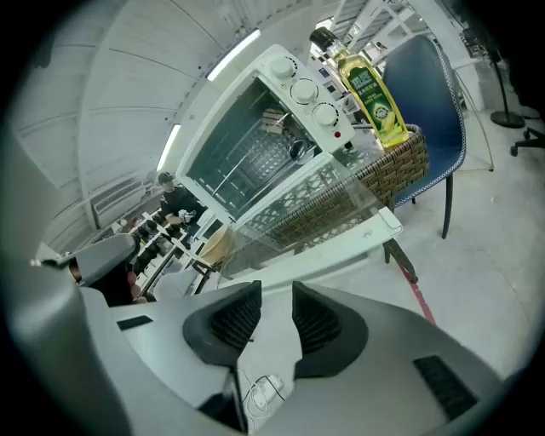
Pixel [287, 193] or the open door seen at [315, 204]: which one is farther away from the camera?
Pixel [287, 193] is more distant.
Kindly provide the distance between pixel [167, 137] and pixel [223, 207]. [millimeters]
Just about 3350 mm.
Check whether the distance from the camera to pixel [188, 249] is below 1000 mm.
No
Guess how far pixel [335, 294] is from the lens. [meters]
About 0.07 m from the camera.
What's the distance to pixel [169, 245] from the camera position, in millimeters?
2138 mm.
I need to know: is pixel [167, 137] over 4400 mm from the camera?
No
